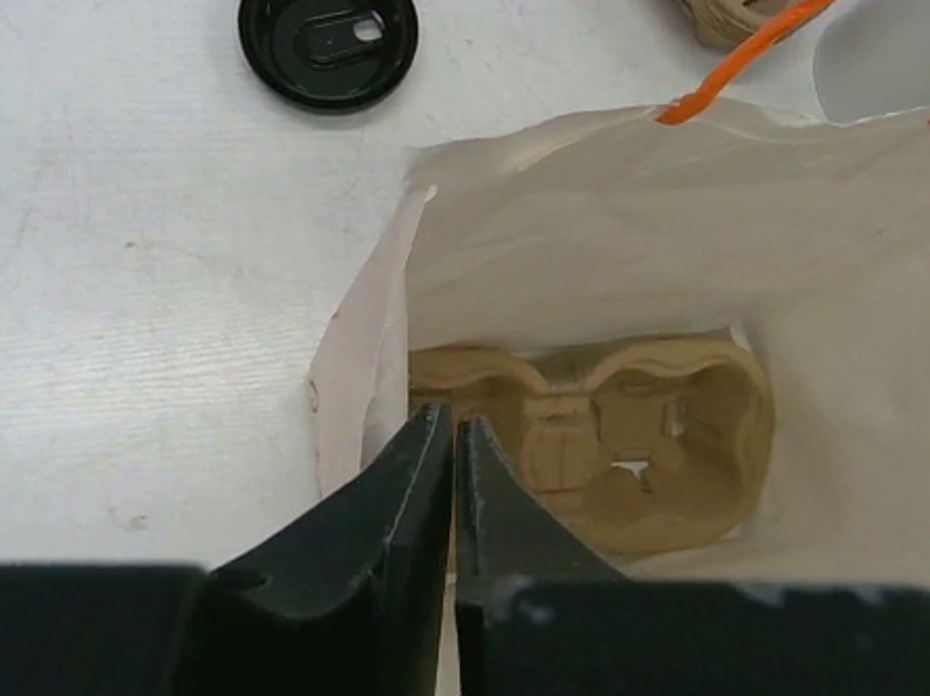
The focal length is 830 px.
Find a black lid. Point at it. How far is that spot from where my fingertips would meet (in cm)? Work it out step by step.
Where the fingertips would meet: pixel (452, 428), depth ≈ 14.9 cm
Black lid: pixel (327, 26), depth ≈ 43.1 cm
Forward = object depth - fingertip depth = 43.1 - 14.9 = 28.2 cm
Right of the fingertips ≈ -7.6 cm
Down from the fingertips ≈ -17.9 cm
Total distance = √(forward² + right² + down²) = √(28.2² + (-7.6)² + (-17.9)²) = 34.3 cm
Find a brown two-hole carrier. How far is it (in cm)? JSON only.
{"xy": [590, 437], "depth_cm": 38.2}
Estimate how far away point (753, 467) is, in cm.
40.4
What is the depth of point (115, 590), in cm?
3.3
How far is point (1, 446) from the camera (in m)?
0.364
